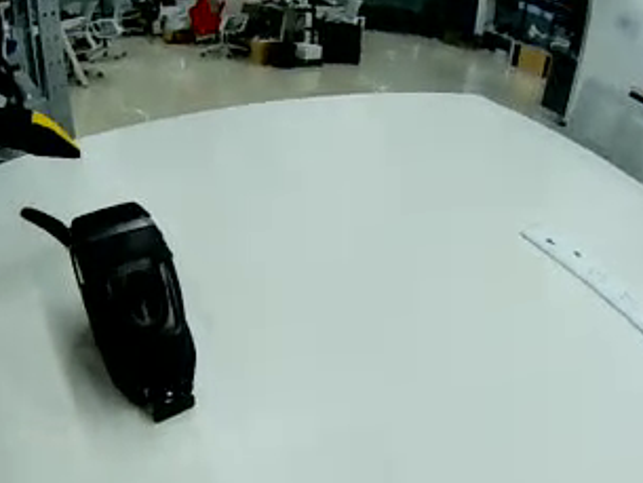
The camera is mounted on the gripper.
[INFO] range the surface at [226, 211] to the surface at [49, 216] (cm): 16
[INFO] range the surface at [211, 98] to the surface at [469, 125] (cm): 305
[INFO] range the surface at [98, 55] to the surface at [574, 275] (cm): 590
[INFO] nearest to cam (the surface at [98, 55]|the surface at [49, 216]): surface at [49, 216]
